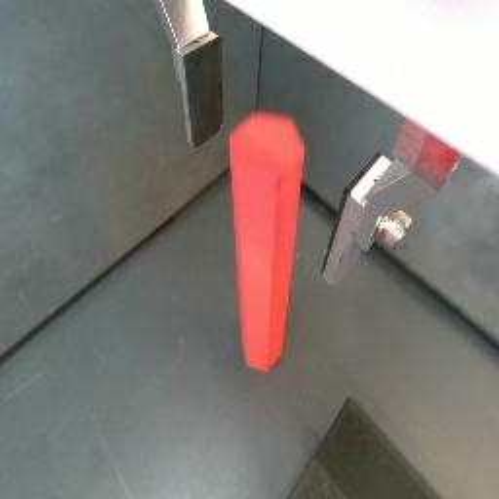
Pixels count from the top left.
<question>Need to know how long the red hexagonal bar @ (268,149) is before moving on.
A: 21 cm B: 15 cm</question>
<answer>B</answer>
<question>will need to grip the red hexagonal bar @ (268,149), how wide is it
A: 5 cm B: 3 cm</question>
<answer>B</answer>
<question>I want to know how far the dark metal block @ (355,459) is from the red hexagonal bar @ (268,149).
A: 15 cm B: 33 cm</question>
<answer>A</answer>
